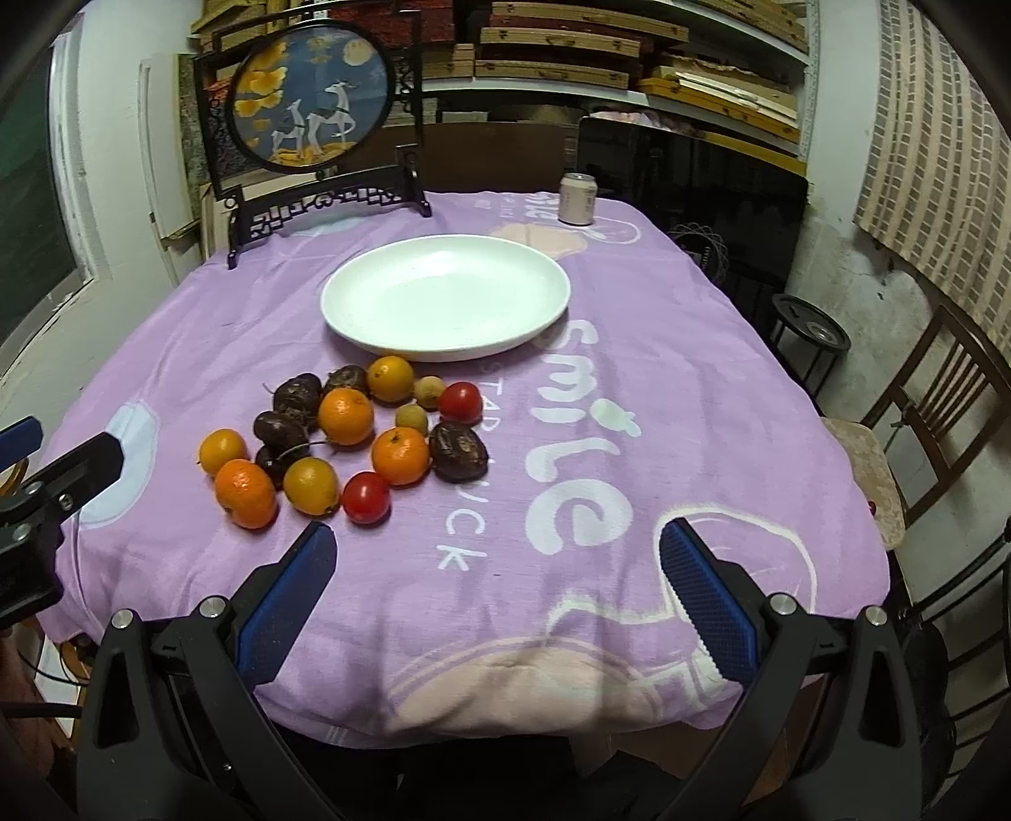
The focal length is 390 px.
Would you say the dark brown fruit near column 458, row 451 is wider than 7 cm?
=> nope
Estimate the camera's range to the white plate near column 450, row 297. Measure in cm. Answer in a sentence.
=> The range from the camera to the white plate near column 450, row 297 is 40.5 cm.
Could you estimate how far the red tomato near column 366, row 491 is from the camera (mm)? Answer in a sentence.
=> The red tomato near column 366, row 491 lies at roughly 215 mm from the camera.
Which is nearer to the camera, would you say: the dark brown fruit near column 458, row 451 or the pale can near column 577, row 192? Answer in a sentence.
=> Out of the dark brown fruit near column 458, row 451 and the pale can near column 577, row 192, closest to the camera is the dark brown fruit.
